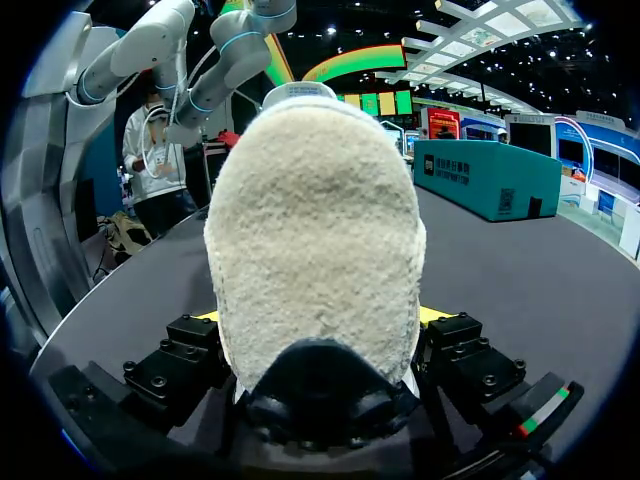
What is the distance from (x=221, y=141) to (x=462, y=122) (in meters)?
7.305

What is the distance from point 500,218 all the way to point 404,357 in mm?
376

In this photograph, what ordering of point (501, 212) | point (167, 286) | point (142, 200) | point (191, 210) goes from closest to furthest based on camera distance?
point (167, 286)
point (501, 212)
point (142, 200)
point (191, 210)

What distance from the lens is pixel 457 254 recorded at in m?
0.209

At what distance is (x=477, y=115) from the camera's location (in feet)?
17.691

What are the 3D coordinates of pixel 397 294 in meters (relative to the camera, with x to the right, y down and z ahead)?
(0.020, 0.017, 0.052)

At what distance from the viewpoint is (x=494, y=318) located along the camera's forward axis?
0.112 metres

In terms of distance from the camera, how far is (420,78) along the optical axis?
557.2cm

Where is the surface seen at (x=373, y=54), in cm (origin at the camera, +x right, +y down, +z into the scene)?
(174.5, -599.0, 519.9)

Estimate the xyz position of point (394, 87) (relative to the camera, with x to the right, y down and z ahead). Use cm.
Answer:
(251.7, -498.5, 584.3)

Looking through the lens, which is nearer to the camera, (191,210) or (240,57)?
(240,57)

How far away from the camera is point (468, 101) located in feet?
18.416

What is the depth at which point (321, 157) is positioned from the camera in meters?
0.050

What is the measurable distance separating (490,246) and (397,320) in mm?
257

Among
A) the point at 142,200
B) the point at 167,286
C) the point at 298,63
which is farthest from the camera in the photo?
the point at 298,63

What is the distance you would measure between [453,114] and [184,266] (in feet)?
26.338

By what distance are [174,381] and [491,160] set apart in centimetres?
43.5

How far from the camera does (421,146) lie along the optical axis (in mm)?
520

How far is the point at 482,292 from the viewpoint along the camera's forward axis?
14.2 cm

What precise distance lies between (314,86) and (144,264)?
32.2 cm

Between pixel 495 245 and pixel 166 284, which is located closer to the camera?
pixel 166 284

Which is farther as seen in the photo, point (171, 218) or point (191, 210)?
point (191, 210)

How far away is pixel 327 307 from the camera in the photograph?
0.165ft
